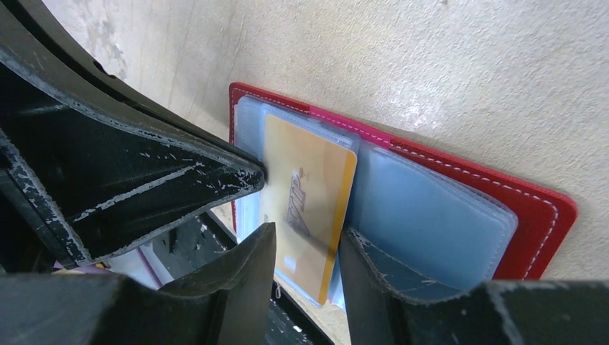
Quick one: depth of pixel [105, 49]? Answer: 11.1 inches
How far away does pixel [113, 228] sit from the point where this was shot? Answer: 5.1 inches
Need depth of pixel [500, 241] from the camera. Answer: 3.7 inches
